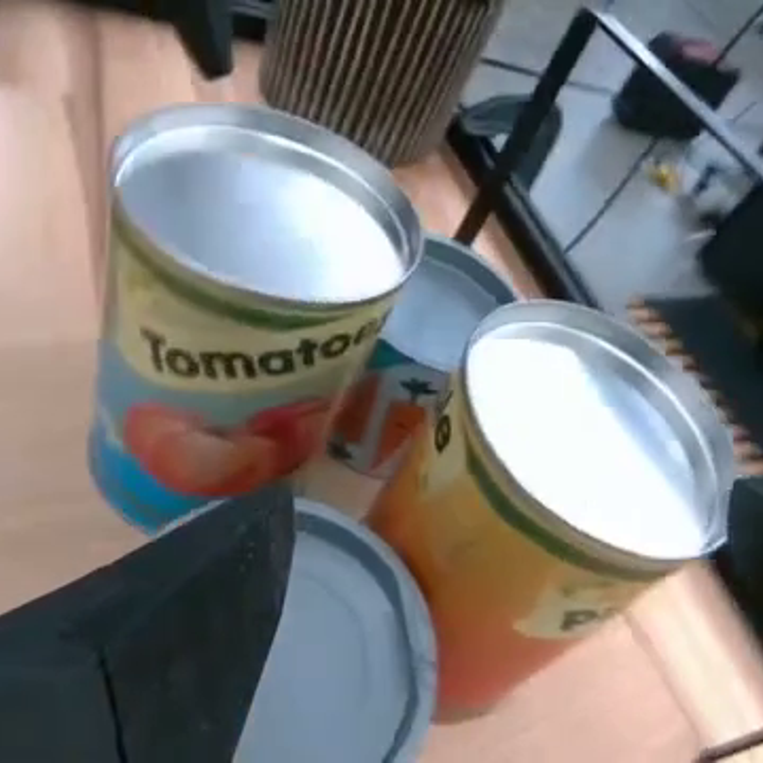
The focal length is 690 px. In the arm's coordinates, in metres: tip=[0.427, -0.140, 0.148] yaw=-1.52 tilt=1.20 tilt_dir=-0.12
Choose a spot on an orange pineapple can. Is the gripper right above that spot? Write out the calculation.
Orange pineapple can: pixel (554, 499)
Spot straight below the gripper: (396, 653)
Gap right in the picture ~ 0.015 m
Gap up in the picture ~ 0.014 m
Picture right, in the arm's axes = (cos(yaw), sin(yaw)) = (cos(-1.52), sin(-1.52)) = (0.051, -0.999)
Picture up, in the arm's axes = (-sin(yaw), cos(yaw)) = (0.999, 0.051)
Move = gap right * picture right + gap up * picture up = 0.015 * (0.051, -0.999) + 0.014 * (0.999, 0.051) = (0.015, -0.014) m
New position = tip + move = (0.427, -0.140) + (0.015, -0.014) = (0.442, -0.154) m
Length of the move = sqrt(0.015**2 + (-0.014)**2) = 0.021 m
Lined up (within 0.02 m)? 0.021 >= 0.02, so no
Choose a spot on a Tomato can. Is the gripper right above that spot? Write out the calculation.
Tomato can: pixel (261, 219)
Spot straight below the gripper: (396, 653)
Gap right in the picture ~ -0.054 m
Gap up in the picture ~ 0.065 m
Picture right, in the arm's axes = (cos(yaw), sin(yaw)) = (cos(-1.52), sin(-1.52)) = (0.051, -0.999)
Picture up, in the arm's axes = (-sin(yaw), cos(yaw)) = (0.999, 0.051)
Move = gap right * picture right + gap up * picture up = -0.054 * (0.051, -0.999) + 0.065 * (0.999, 0.051) = (0.062, 0.057) m
New position = tip + move = (0.427, -0.140) + (0.062, 0.057) = (0.489, -0.083) m
Length of the move = sqrt(0.062**2 + 0.057**2) = 0.084 m
Lined up (within 0.02 m)? 0.084 >= 0.02, so no
